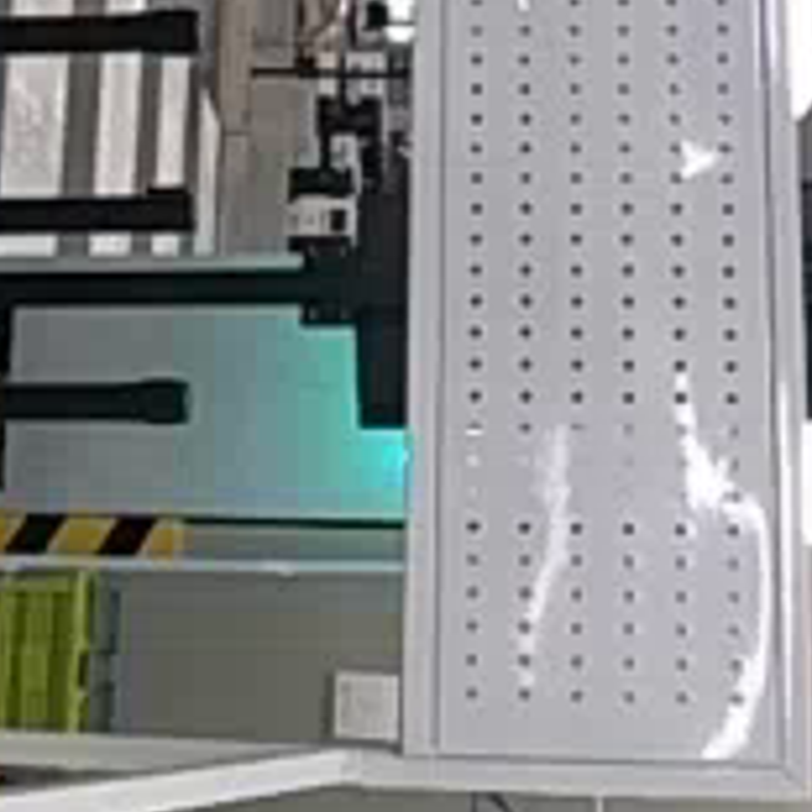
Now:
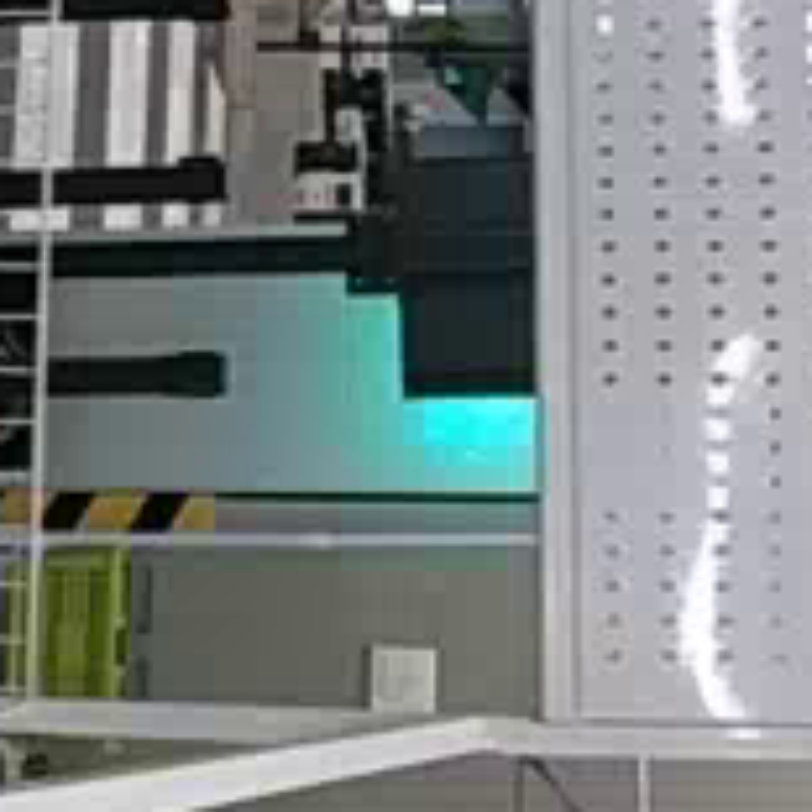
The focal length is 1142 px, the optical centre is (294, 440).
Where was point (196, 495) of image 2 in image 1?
[165, 519]
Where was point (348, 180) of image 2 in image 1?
[342, 206]
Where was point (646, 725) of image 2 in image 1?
[500, 761]
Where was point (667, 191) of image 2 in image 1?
[534, 247]
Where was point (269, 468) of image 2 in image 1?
[238, 494]
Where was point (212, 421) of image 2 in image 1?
[177, 447]
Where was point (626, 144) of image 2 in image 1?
[495, 202]
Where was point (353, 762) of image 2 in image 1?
[199, 792]
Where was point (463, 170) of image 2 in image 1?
hidden
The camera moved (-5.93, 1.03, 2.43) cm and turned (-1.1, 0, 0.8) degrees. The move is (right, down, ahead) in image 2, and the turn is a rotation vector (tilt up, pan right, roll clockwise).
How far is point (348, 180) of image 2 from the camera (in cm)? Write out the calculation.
In image 1: (342, 206)
Lens distortion: small
Corrected for the turn = (342, 206) rotated by (1.1, 0, -0.8) degrees = (339, 182)
Disparity in x = 339 - 348 = -9 px, too small to triangulate
Depth by eye ~ 869.3 cm
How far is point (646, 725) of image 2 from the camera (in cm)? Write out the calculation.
In image 1: (500, 761)
Lens distortion: small
Corrected for the turn = (500, 761) rotated by (1.1, 0, -0.8) degrees = (503, 735)
Disparity in x = 503 - 646 = -143 px
Pixels from centre = 503 - 294 = 209 px
Depth = (focal length * move right - pixels from centre * move ahead) / disparity = (1142 * (-5.93) - 209 * 2.43) / (-143) = (-6772.06 - 507.87) / (-143) = -7279.93 / (-143) = 50.9 cm
